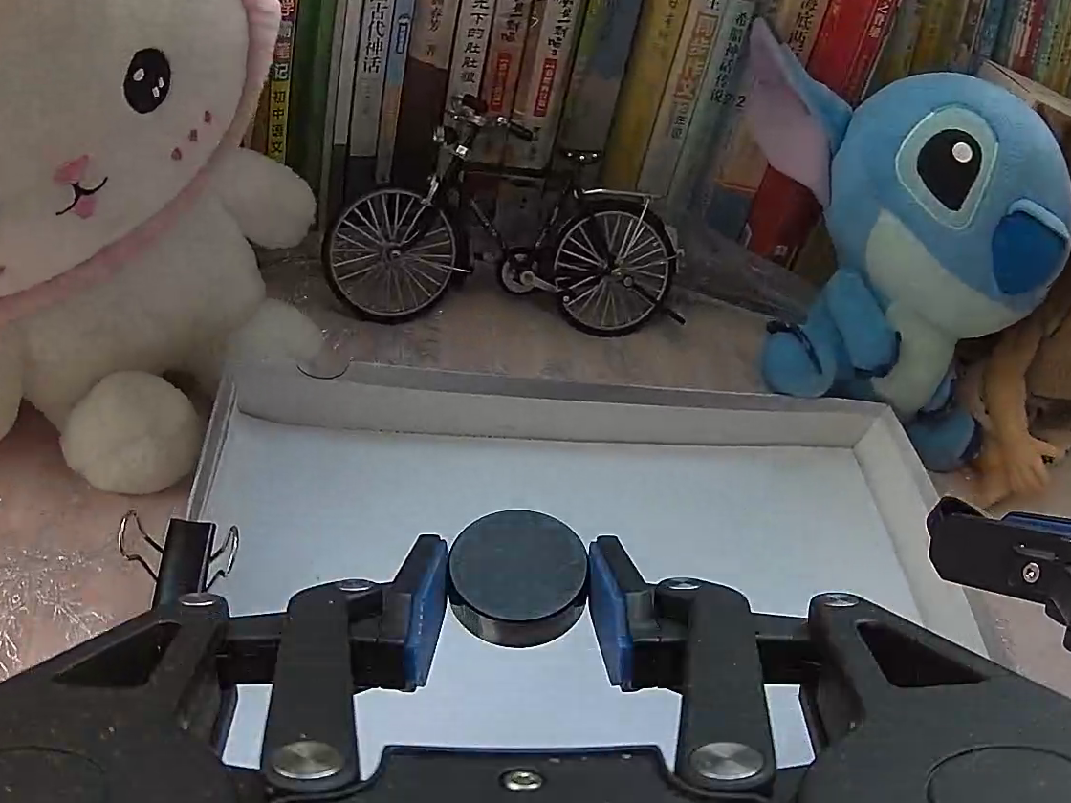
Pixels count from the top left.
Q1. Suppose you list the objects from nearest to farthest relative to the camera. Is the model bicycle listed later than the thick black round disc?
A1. Yes.

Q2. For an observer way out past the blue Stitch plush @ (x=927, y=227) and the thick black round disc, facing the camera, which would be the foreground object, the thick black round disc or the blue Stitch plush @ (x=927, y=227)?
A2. The blue Stitch plush.

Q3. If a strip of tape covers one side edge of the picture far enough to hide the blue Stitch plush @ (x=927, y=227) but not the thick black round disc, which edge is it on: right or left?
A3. Right.

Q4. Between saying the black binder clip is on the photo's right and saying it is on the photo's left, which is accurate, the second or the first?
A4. The second.

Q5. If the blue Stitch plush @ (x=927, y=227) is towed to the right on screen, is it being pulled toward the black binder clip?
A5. No.

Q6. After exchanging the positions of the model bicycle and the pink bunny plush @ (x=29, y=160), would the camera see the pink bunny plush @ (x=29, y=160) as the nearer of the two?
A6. No.

